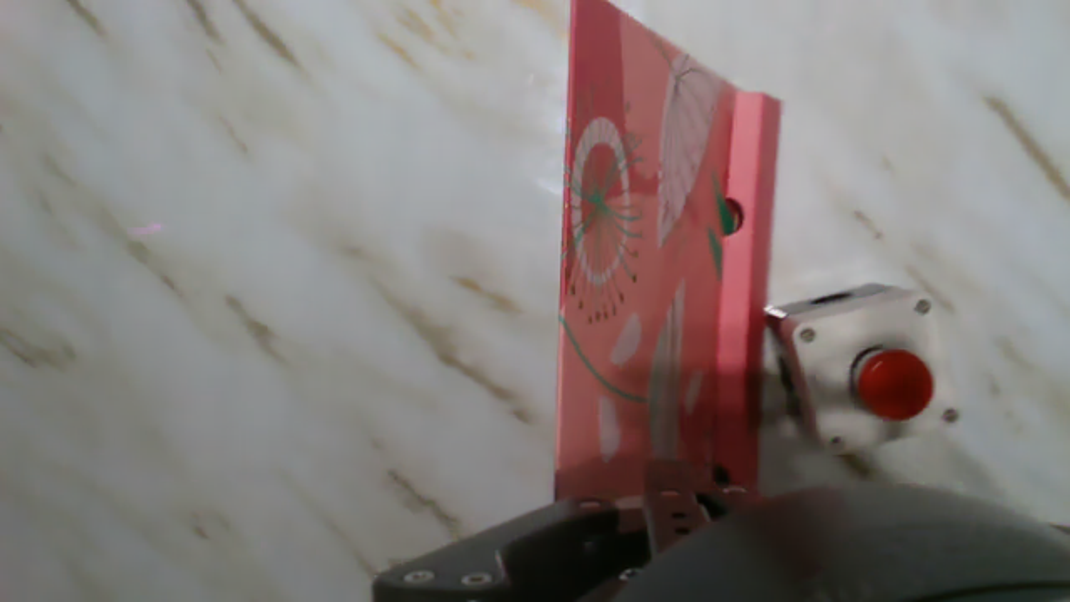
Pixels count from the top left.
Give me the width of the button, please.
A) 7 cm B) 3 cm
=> B
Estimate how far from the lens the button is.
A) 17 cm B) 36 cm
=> B
